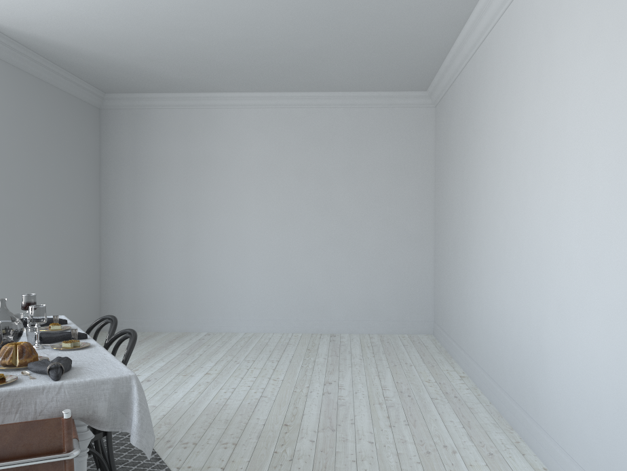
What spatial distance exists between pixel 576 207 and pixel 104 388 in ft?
8.31

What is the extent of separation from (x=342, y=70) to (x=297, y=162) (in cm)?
169

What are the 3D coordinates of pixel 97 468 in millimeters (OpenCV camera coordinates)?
(-1167, 1257, 3254)

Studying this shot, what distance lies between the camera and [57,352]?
2898 mm

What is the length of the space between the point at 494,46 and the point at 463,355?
3065mm

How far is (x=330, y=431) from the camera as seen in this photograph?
4.28 meters

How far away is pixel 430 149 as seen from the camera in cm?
836

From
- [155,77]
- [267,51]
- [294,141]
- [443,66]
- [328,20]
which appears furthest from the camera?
[294,141]

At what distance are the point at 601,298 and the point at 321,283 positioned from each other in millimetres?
5682

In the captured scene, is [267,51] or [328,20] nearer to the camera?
[328,20]

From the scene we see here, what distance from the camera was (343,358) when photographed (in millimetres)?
6762

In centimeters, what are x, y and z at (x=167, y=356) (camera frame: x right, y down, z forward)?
(-166, 138, 687)

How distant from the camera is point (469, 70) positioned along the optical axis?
6069mm

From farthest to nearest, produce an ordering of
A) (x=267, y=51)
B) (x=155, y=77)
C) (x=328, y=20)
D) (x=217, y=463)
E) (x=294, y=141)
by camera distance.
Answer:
(x=294, y=141), (x=155, y=77), (x=267, y=51), (x=328, y=20), (x=217, y=463)

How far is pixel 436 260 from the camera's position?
8205 millimetres

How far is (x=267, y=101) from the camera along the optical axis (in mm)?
8405

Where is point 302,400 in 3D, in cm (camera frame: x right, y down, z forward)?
(-9, 139, 507)

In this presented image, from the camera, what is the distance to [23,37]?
19.8 feet

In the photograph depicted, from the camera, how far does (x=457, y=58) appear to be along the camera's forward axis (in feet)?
20.7

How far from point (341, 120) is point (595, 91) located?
5576mm

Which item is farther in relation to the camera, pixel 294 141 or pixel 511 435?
pixel 294 141

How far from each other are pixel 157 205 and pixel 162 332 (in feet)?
5.89

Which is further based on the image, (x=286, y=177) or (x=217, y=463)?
(x=286, y=177)
